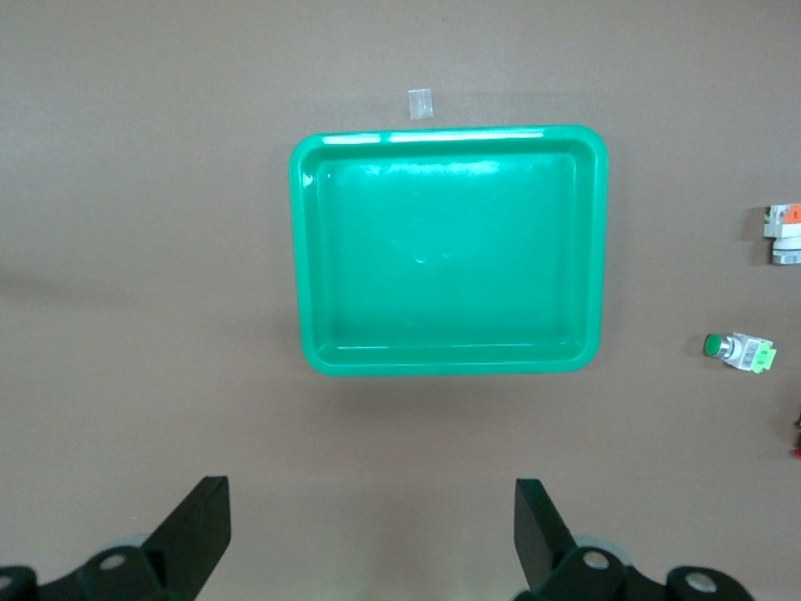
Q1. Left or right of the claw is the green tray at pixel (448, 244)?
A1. right

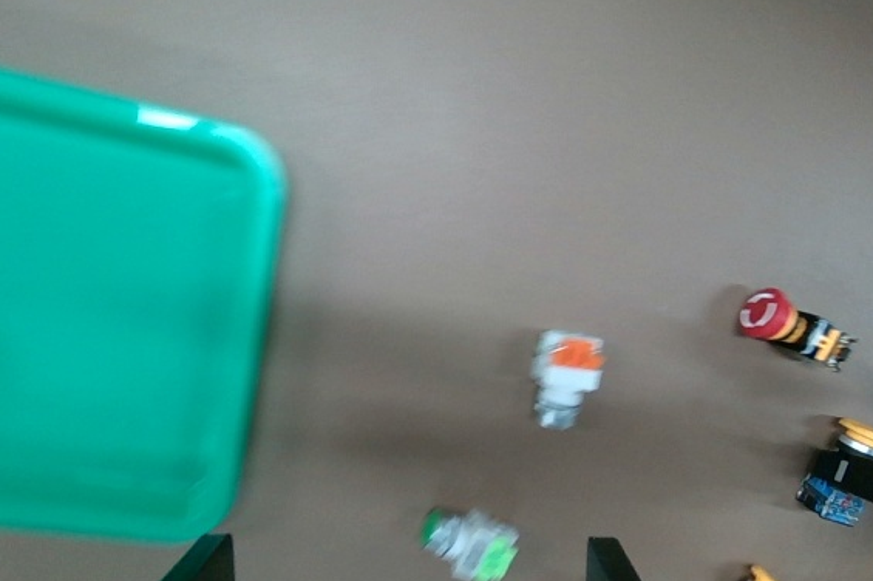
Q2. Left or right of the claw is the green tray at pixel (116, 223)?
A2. left

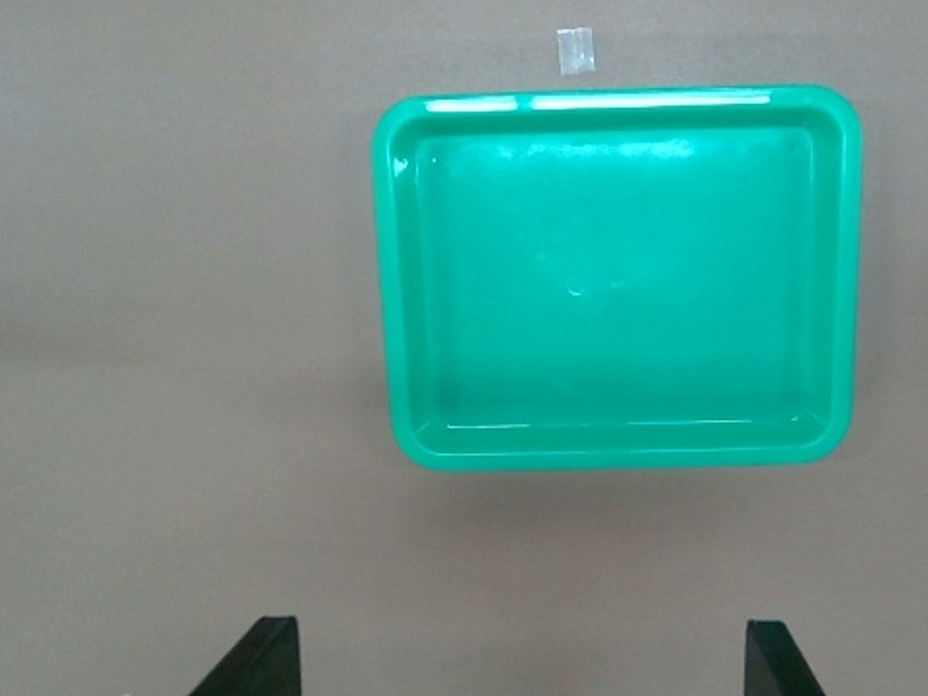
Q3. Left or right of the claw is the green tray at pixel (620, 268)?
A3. right

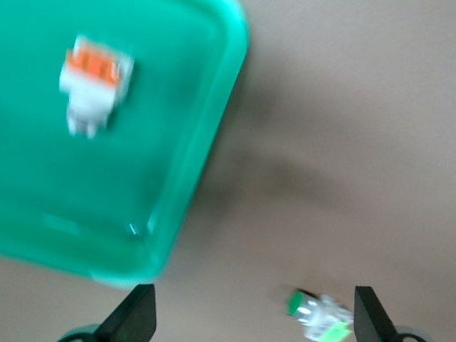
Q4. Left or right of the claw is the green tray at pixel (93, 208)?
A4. left

